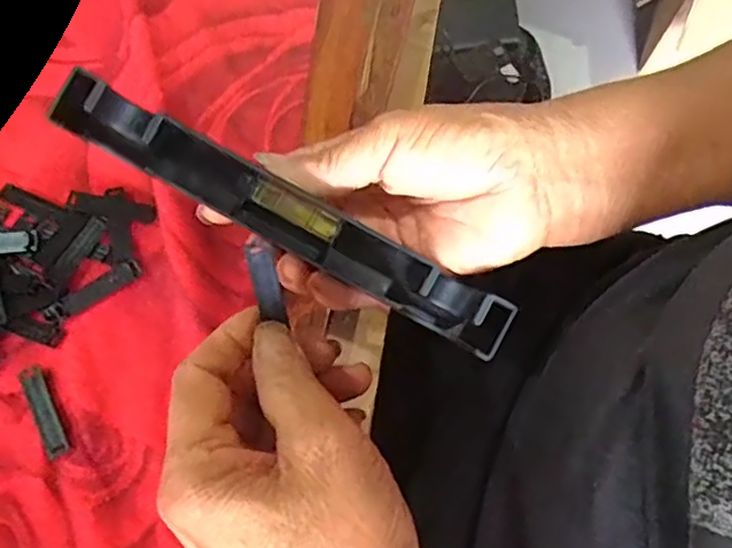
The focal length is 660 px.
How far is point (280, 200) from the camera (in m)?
0.272
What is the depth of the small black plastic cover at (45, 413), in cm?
31.4
